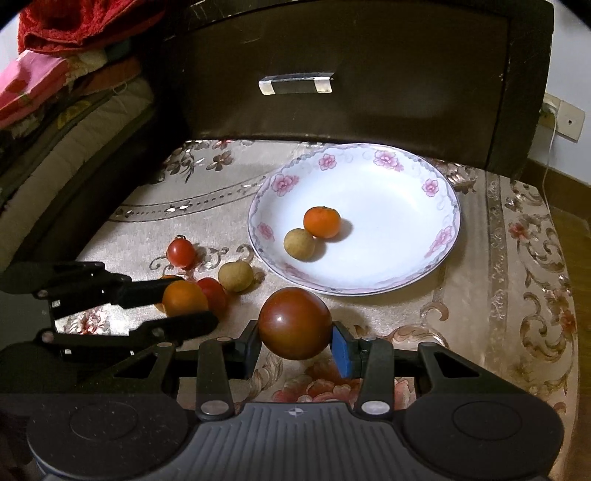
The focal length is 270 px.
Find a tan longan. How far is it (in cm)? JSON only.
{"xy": [299, 243], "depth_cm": 21.1}
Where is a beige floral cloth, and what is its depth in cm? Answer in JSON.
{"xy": [498, 296], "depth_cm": 17.2}
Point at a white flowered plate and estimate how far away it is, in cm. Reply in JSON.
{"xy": [406, 185], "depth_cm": 24.4}
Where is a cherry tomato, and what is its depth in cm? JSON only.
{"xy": [180, 253], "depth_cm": 24.4}
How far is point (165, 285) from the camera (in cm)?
17.3
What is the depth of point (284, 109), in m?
0.31
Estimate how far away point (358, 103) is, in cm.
26.3
